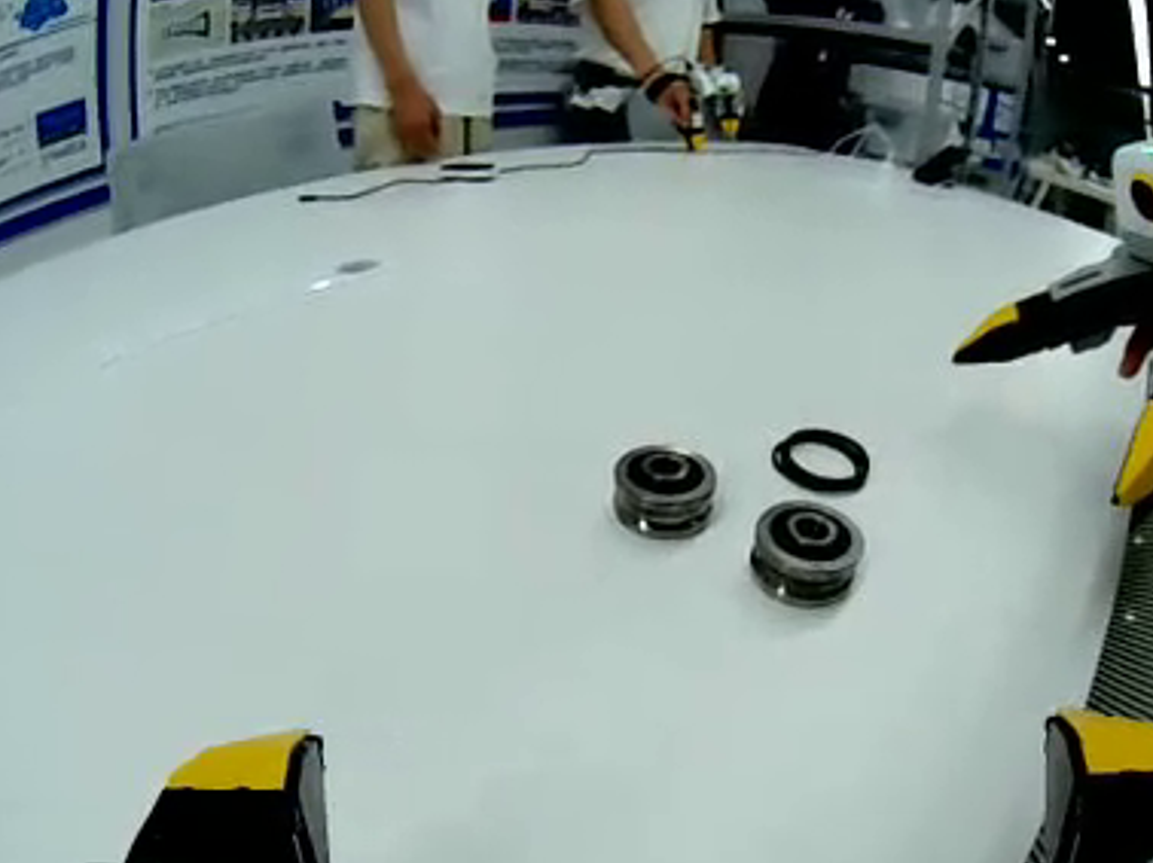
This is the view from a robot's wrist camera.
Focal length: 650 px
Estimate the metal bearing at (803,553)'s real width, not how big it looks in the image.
3.9cm
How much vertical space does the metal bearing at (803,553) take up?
2.1cm
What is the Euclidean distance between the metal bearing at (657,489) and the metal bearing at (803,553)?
6.3cm
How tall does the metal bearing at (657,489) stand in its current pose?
2.1cm
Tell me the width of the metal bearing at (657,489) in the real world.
3.9cm
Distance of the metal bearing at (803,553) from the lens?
22.5cm
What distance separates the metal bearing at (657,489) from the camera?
25.3cm
